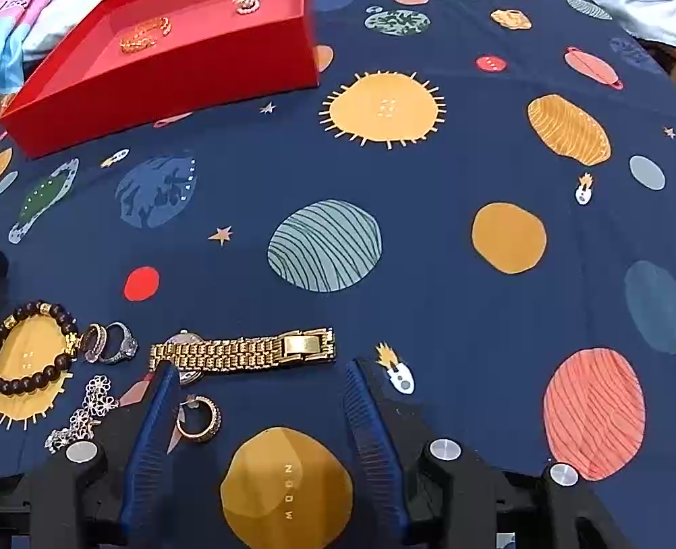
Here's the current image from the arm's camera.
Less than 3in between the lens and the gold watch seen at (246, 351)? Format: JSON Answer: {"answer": false}
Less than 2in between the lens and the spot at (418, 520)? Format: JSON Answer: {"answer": false}
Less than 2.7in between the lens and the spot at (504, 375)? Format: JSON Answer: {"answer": false}
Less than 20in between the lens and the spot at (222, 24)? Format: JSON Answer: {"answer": true}
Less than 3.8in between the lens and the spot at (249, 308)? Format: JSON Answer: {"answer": false}
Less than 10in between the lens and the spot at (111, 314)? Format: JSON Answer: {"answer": true}
